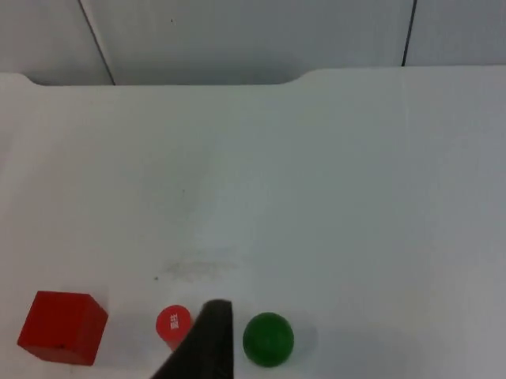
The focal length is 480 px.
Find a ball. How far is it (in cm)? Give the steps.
Position in the image: (269, 339)
Endpoints: (243, 339), (294, 339)
Apparent size = 294 - 243 = 51 px
True size: about 4.3 cm
Distance from the camera = focal length * true size / apparent size = 480 * 4.3 / 51 = 40.5 cm
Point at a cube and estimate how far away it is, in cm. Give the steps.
Position in the image: (62, 326)
Endpoints: (28, 315), (101, 338)
Apparent size = sqrt((101 - 28)^2 + (338 - 315)^2) = 77 px
True size: about 6.6 cm
Distance from the camera = focal length * true size / apparent size = 480 * 6.6 / 77 = 41.1 cm
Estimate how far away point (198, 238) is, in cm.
49.9
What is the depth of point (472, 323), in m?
0.422
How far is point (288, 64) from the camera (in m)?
0.636
